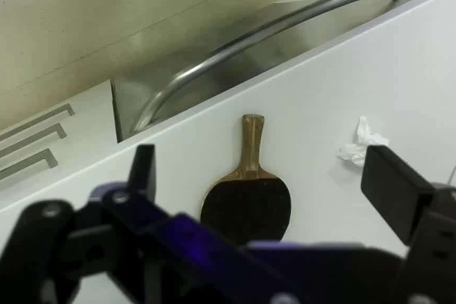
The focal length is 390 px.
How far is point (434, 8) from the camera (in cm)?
53.7
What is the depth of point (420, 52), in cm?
55.3
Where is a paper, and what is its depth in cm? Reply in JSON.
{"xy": [353, 152], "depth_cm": 57.5}
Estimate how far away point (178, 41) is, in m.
0.999
